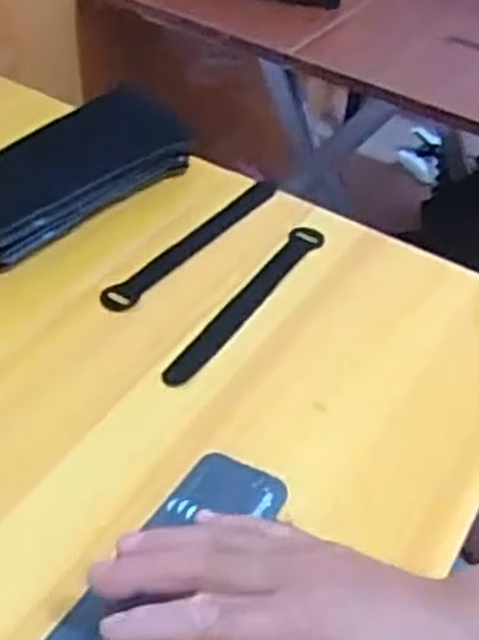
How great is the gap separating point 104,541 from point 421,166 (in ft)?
4.41

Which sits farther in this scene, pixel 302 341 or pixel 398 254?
pixel 398 254

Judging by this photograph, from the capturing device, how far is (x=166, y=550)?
37.1 centimetres

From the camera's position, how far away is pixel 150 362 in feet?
1.74

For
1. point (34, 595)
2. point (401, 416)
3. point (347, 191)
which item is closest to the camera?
point (34, 595)

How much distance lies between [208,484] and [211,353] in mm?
106

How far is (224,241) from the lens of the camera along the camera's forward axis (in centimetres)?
62.0

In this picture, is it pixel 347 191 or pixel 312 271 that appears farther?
pixel 347 191

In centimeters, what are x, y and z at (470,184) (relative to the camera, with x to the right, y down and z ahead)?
(32.1, -18.8, 113.2)

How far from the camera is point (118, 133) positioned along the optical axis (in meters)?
0.65

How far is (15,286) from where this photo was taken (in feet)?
1.87

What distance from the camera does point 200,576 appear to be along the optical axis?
356 millimetres

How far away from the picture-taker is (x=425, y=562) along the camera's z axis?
44.4 centimetres

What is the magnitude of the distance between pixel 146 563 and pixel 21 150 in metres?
0.36

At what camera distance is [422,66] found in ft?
2.90

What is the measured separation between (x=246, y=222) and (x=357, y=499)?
0.25 metres

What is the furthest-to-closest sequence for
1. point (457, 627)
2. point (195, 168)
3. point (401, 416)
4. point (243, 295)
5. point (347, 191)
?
point (347, 191) → point (195, 168) → point (243, 295) → point (401, 416) → point (457, 627)

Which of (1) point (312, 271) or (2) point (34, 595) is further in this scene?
(1) point (312, 271)

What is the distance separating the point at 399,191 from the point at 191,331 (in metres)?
1.17

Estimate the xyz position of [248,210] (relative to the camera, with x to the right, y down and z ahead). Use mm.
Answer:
(7, -87, 651)

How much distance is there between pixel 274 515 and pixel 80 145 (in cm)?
33.6

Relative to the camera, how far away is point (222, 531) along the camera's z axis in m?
0.38

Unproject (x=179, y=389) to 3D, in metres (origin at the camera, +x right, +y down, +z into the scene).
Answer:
(-0.037, 0.043, 0.513)
